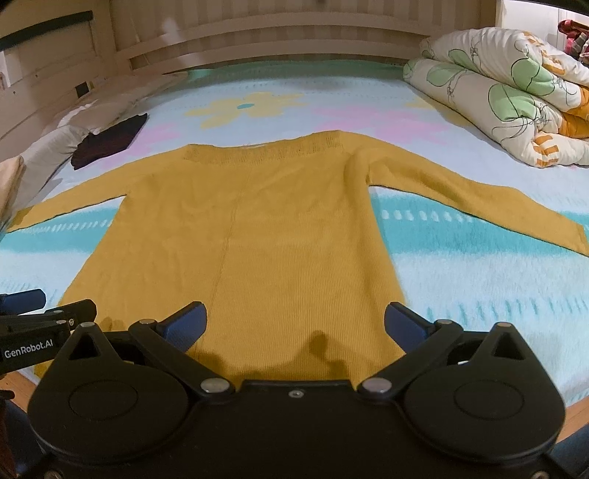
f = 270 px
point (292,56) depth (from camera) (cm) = 102
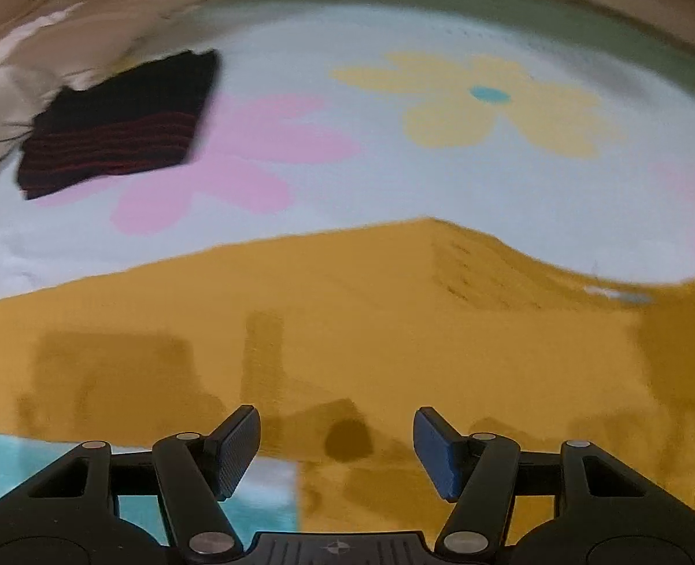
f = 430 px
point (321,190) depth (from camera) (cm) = 32
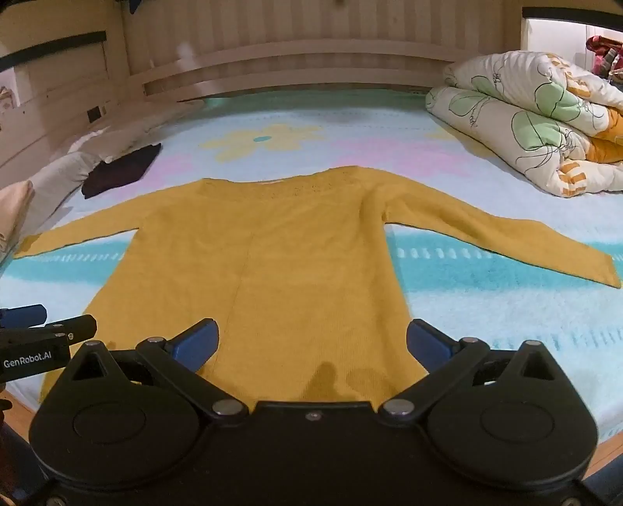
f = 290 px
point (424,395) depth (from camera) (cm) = 6
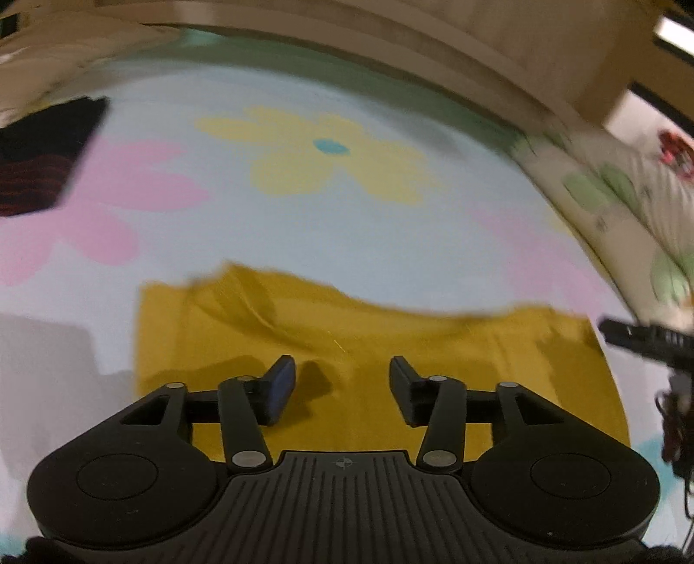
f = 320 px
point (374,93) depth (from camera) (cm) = 65
